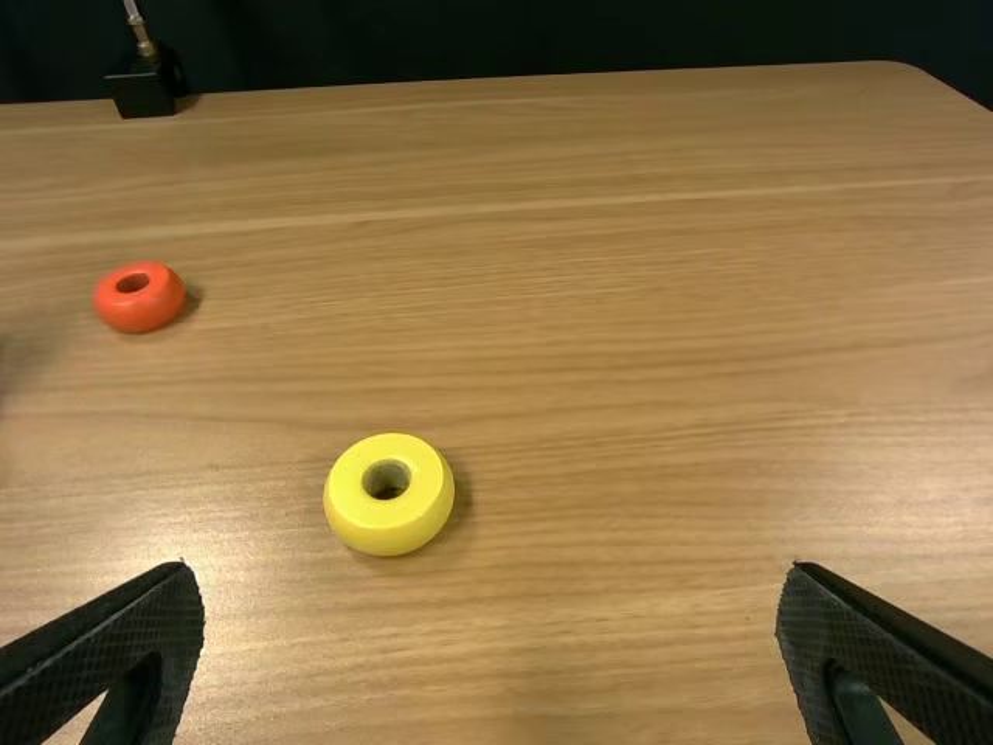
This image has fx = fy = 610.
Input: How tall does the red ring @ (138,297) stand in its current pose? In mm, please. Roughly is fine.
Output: I'd say 20 mm.
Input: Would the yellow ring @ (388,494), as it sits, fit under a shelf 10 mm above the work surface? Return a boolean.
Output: False
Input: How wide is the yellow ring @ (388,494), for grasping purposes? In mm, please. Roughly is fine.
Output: Roughly 47 mm.
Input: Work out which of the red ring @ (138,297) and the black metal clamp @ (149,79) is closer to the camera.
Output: The closer one is the red ring.
